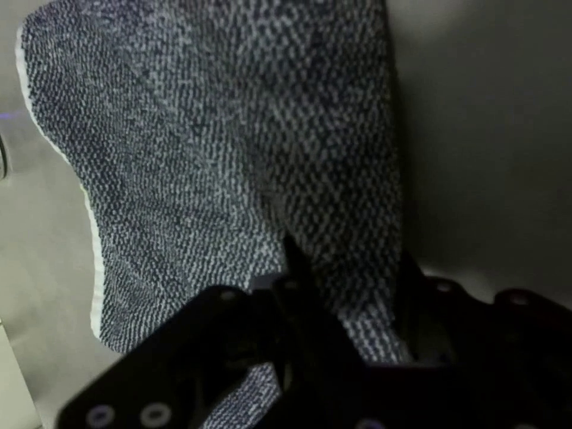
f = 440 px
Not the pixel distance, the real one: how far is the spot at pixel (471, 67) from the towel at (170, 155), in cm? 13.3 centimeters
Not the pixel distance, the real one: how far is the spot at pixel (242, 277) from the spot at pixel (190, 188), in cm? 4.9 centimeters
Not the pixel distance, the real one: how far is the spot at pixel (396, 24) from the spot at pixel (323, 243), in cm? 7.8 centimeters
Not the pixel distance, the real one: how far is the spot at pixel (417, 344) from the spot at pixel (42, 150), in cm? 33.5 centimeters
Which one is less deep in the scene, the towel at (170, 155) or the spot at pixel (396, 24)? The spot at pixel (396, 24)
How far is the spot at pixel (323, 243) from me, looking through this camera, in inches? 5.8 inches
